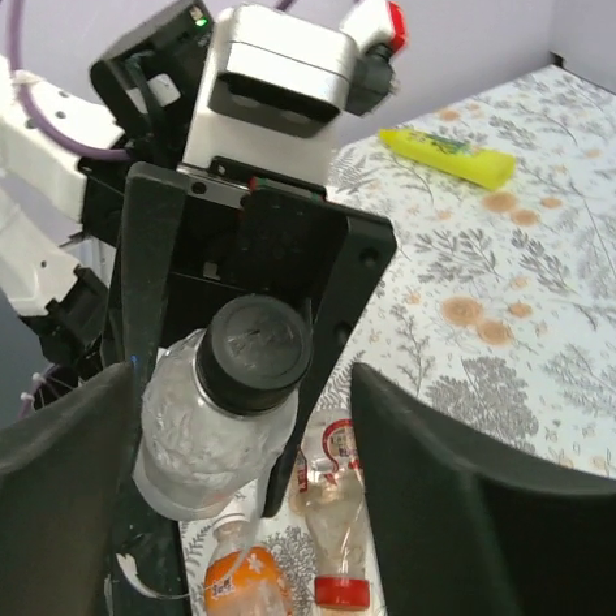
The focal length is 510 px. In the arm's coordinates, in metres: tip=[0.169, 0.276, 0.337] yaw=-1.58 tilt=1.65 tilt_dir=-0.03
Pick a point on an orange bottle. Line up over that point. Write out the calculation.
Orange bottle: at (258, 590)
Going straight down, the gripper lands at: (240, 374)
Error right in the image ≈ -0.063 m, ignoring height (the point only appears right of the landing spot because of the viewpoint)
Error up in the image ≈ 0.017 m, ignoring height (the point only appears below the landing spot because of the viewpoint)
Image right, in the arm's axes = (cos(yaw), sin(yaw)) = (cos(-1.58), sin(-1.58)) = (-0.009, -1.000)
Image up, in the arm's axes = (-sin(yaw), cos(yaw)) = (1.000, -0.009)
Move = error right * image right + error up * image up = -0.063 * (-0.009, -1.000) + 0.017 * (1.000, -0.009) = (0.018, 0.063) m
Target = tip + move = (0.169, 0.276) + (0.018, 0.063) = (0.187, 0.339) m
Distance to move = sqrt(0.018^2 + 0.063^2) = 0.066 m
Already lined up (within 0.02 m)? 0.066 >= 0.02, so no
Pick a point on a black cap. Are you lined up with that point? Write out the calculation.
Black cap: at (254, 349)
Going straight down, the gripper lands at: (240, 374)
Error right in the image ≈ 0.008 m
Error up in the image ≈ -0.004 m
Image right, in the arm's axes = (cos(yaw), sin(yaw)) = (cos(-1.58), sin(-1.58)) = (-0.009, -1.000)
Image up, in the arm's axes = (-sin(yaw), cos(yaw)) = (1.000, -0.009)
Move = error right * image right + error up * image up = 0.008 * (-0.009, -1.000) + (-0.004) * (1.000, -0.009) = (-0.004, -0.008) m
Target = tip + move = (0.169, 0.276) + (-0.004, -0.008) = (0.165, 0.268) m
Distance to move = sqrt((-0.004)^2 + (-0.008)^2) = 0.009 m
Lined up (within 0.02 m)? 0.009 < 0.02, so yes
